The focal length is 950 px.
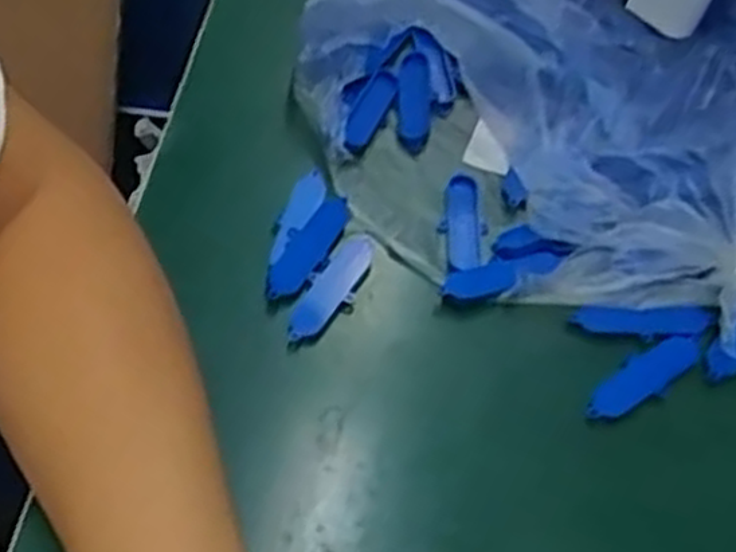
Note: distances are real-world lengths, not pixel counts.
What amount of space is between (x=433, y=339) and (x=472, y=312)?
0.022 metres

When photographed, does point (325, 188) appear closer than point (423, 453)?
No

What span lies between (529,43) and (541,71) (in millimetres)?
14

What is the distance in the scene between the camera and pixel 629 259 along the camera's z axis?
1.325 ft

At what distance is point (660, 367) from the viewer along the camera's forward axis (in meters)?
0.394

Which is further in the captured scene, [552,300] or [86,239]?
[552,300]

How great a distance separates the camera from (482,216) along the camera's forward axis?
1.433 feet

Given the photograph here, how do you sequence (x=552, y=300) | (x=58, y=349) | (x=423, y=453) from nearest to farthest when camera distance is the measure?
1. (x=58, y=349)
2. (x=423, y=453)
3. (x=552, y=300)

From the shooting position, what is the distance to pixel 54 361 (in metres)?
0.302

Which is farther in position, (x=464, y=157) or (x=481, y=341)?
(x=464, y=157)

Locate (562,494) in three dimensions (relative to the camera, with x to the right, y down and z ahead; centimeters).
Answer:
(7.2, 8.3, 36.0)

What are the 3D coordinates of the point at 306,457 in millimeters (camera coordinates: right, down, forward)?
(-24, 71, 365)

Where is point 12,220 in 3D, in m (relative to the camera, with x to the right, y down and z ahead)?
(-0.125, -0.019, 0.325)

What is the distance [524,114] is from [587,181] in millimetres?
43

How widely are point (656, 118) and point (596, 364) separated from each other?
4.91 inches

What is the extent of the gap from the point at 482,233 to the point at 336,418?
0.113 meters

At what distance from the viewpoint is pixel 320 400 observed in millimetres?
380

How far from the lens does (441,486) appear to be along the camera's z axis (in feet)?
1.179

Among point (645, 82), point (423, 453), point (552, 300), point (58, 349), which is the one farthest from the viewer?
point (645, 82)

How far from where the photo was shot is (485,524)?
0.353m

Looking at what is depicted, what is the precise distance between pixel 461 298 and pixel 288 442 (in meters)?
0.096

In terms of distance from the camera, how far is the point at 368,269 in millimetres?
418

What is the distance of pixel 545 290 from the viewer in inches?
15.44
